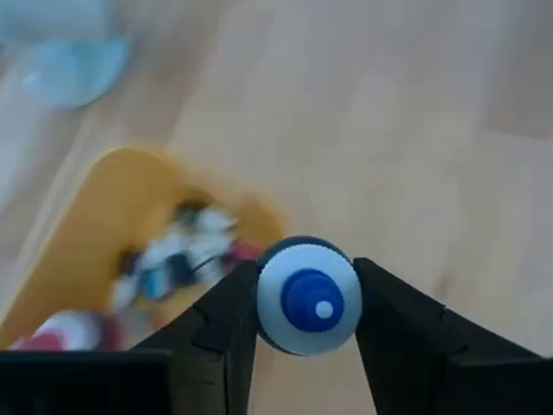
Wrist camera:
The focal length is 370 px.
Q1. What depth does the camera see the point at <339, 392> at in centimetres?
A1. Approximately 25.3 cm.

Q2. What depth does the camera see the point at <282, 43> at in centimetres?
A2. Approximately 34.3 cm.

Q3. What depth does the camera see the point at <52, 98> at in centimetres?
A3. Approximately 34.5 cm.

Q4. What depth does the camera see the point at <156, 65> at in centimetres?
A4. Approximately 35.3 cm.

